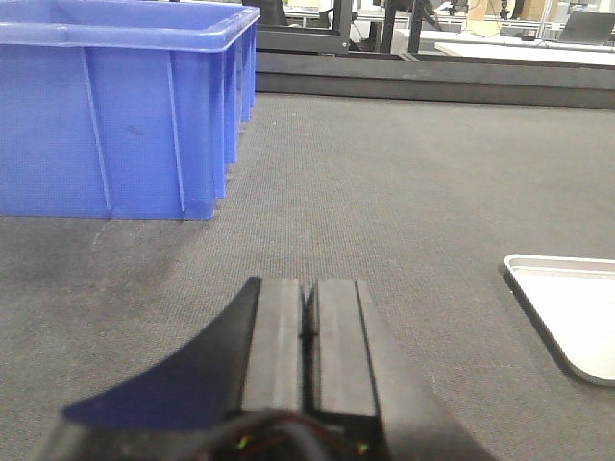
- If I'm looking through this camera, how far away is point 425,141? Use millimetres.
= 759
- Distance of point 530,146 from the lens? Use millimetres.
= 759
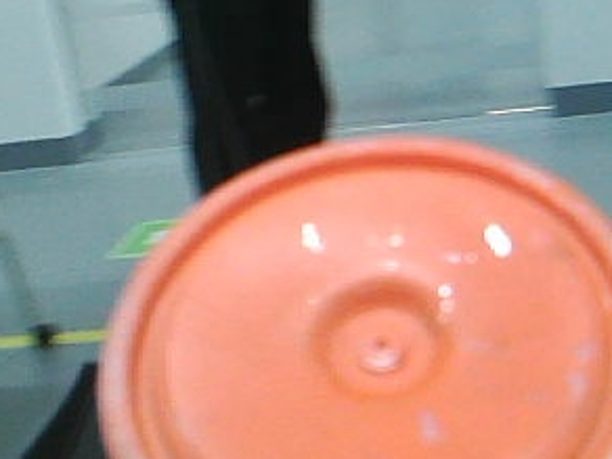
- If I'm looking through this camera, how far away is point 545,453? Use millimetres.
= 81
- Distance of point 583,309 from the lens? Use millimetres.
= 88
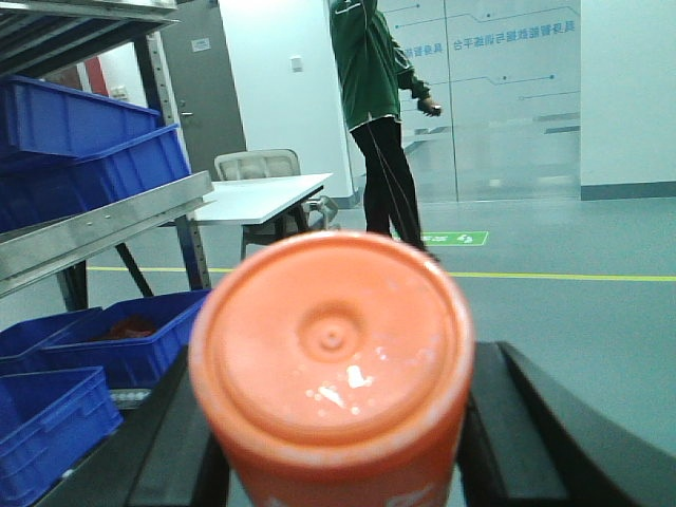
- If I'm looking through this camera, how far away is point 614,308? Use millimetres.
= 2618
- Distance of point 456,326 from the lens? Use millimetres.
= 83
